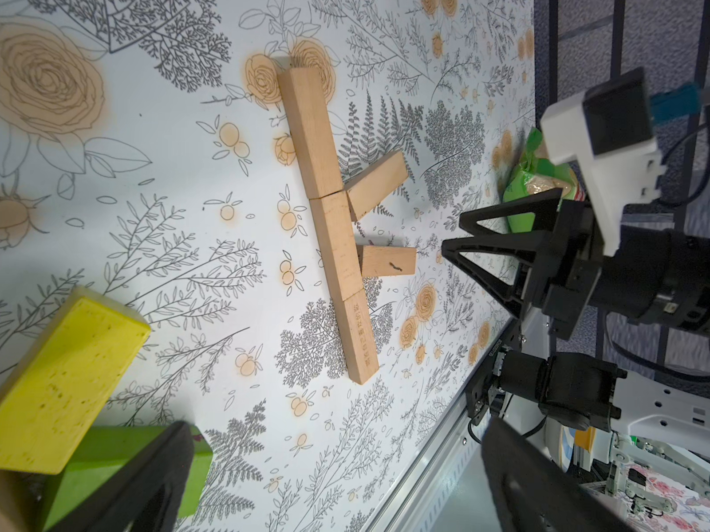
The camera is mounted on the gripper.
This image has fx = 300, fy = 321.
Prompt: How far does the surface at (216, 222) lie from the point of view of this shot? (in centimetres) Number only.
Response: 16.7

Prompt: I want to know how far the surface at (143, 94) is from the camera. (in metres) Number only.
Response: 0.136

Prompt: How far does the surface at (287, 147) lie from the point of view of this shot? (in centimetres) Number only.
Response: 19.7

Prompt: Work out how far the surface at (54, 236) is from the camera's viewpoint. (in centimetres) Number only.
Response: 11.8

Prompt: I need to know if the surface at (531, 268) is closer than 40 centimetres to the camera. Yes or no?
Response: yes

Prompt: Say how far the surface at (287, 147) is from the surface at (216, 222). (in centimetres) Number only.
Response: 6.8

